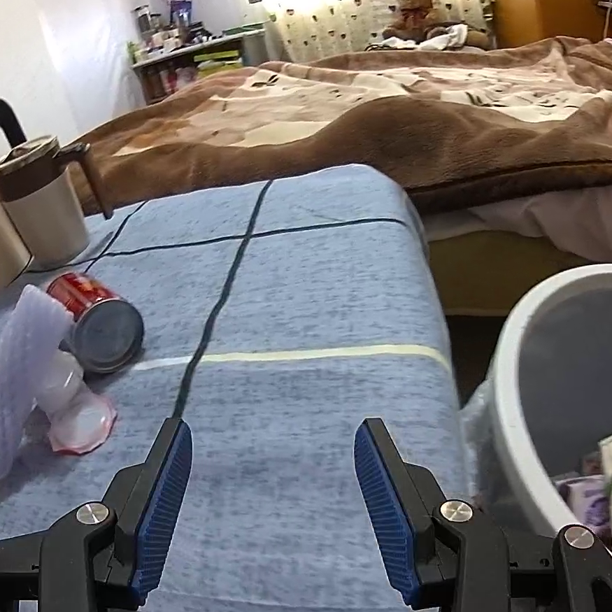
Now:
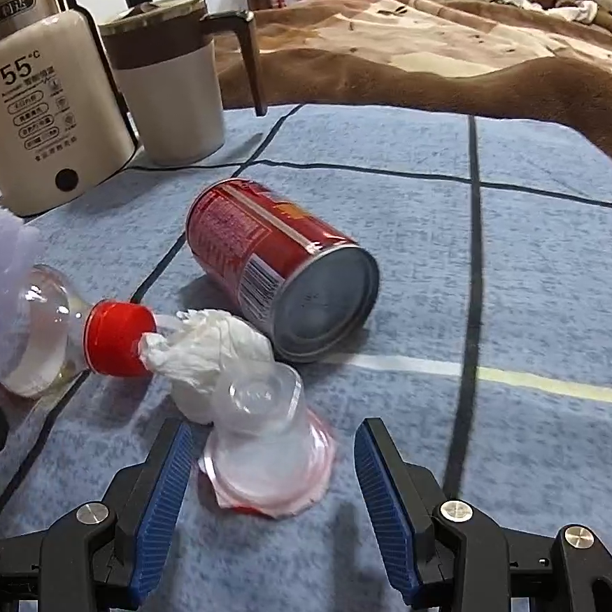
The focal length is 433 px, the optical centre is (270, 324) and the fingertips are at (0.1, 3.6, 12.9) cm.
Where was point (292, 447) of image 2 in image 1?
[92, 417]
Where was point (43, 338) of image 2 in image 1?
out of view
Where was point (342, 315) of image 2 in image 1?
[126, 343]
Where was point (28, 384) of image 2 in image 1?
out of view
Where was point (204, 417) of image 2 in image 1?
[51, 410]
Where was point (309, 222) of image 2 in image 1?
[97, 291]
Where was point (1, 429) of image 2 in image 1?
out of view
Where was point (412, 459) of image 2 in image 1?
[155, 412]
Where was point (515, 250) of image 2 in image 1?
[257, 277]
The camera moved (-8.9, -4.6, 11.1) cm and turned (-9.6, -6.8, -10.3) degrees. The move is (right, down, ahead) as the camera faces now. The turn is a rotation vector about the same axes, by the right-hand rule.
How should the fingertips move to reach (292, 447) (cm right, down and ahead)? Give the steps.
Match in image 1: (92, 417)
Lens distortion: too large to triangulate
Depth ≈ 13.9 cm
Right of the camera ≈ 0.7 cm
Down from the camera ≈ 4.1 cm
Offset = (right, down, depth) - fingertips = (0.7, 4.1, 13.9) - (0.1, 3.6, 12.9) = (0.6, 0.5, 1.0) cm
Would closing now pinch that exact spot? maybe
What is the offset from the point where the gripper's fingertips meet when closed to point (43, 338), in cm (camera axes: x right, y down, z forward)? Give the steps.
Match in image 1: out of view, so can't triangulate
Depth ≈ 15.8 cm
Right of the camera ≈ -9.2 cm
Down from the camera ≈ 0.6 cm
Offset = (right, down, depth) - fingertips = (-9.2, 0.6, 15.8) - (0.1, 3.6, 12.9) = (-9.3, -3.0, 2.9) cm
Would closing now pinch that exact spot? no
